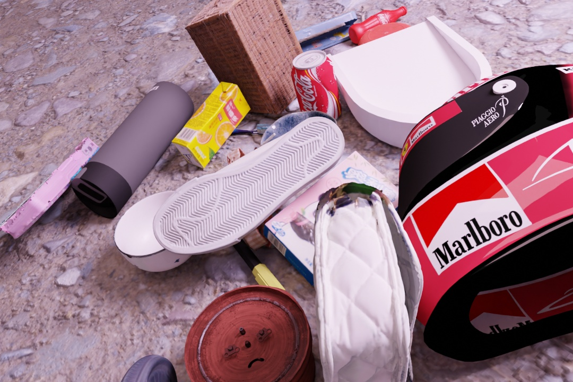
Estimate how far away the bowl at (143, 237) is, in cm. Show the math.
Edges: (142, 199), (162, 271)
True span parallel to the image plane ≈ 9.8 cm
Span in the image = √((162 − 142)² + (271 − 199)²) = 75 px
Focal length ≈ 490 px
Distance from the camera = focal length × true span / span in the image = 490 × 9.8 / 75 = 64.0 cm
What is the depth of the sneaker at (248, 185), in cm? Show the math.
Edges: (158, 240), (345, 142)
True span parallel to the image plane ≈ 25.1 cm
Span in the image = √((345 − 158)² + (240 − 142)²) = 211 px
Distance from the camera = focal length × true span / span in the image = 490 × 25.1 / 211 = 58.3 cm
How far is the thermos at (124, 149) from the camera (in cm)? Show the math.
Edges: (184, 90), (86, 206)
True span parallel to the image plane ≈ 24.6 cm
Span in the image = √((184 − 86)² + (206 − 90)²) = 152 px
Distance from the camera = focal length × true span / span in the image = 490 × 24.6 / 152 = 79.3 cm
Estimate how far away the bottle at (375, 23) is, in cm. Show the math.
Edges: (348, 33), (407, 11)
True span parallel to the image plane ≈ 11.8 cm
Span in the image = √((407 − 348)² + (33 − 11)²) = 63 px
Distance from the camera = focal length × true span / span in the image = 490 × 11.8 / 63 = 91.8 cm
